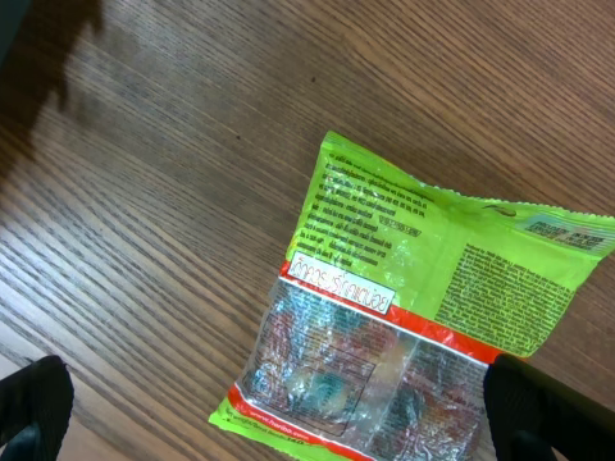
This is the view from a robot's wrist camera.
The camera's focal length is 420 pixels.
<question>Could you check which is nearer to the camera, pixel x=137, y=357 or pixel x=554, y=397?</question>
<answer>Pixel x=554, y=397.</answer>
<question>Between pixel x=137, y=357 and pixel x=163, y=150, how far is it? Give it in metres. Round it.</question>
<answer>About 0.11 m.</answer>
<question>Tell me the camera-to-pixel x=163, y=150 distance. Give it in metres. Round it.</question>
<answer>It's 0.20 m away.</answer>
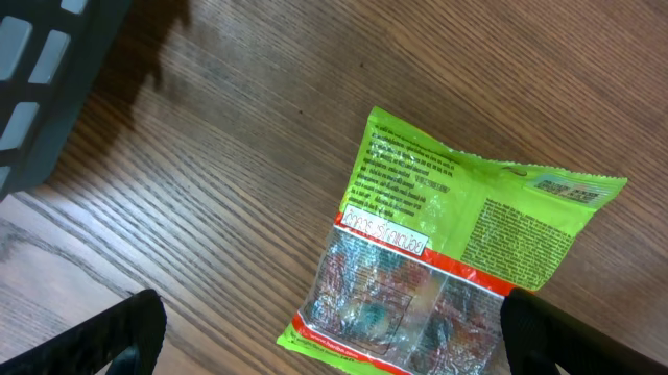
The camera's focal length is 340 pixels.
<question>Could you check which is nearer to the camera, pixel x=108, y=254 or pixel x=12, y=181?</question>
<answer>Pixel x=12, y=181.</answer>
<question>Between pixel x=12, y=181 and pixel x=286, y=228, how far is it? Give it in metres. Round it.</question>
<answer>About 0.16 m.</answer>
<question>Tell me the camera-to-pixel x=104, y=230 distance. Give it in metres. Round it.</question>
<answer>It's 0.22 m away.</answer>
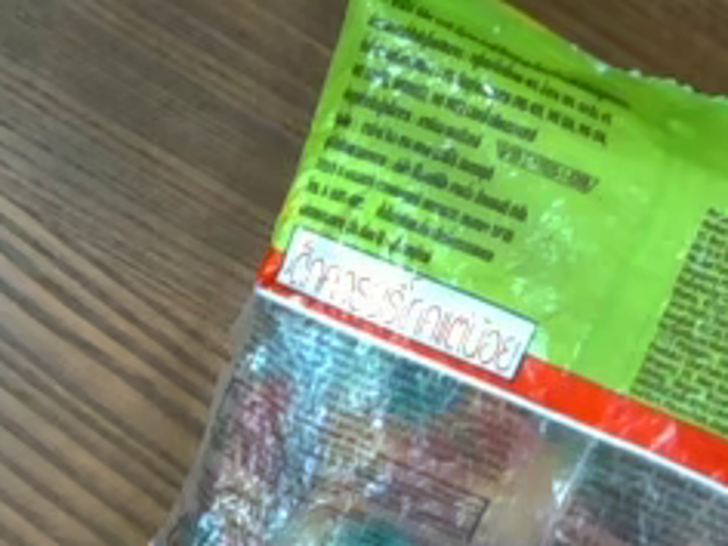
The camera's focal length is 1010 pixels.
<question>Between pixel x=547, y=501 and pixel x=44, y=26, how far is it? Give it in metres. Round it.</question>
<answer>About 0.14 m.</answer>
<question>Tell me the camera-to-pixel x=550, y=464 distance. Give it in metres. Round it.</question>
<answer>It's 0.20 m away.</answer>
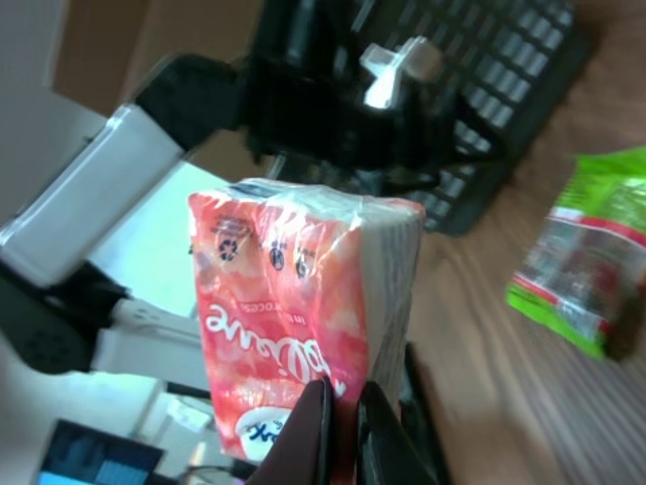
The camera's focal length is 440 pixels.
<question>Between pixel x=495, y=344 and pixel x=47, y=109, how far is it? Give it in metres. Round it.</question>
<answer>About 2.45 m.</answer>
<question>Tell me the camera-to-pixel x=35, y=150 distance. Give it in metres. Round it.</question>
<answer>It's 2.31 m away.</answer>
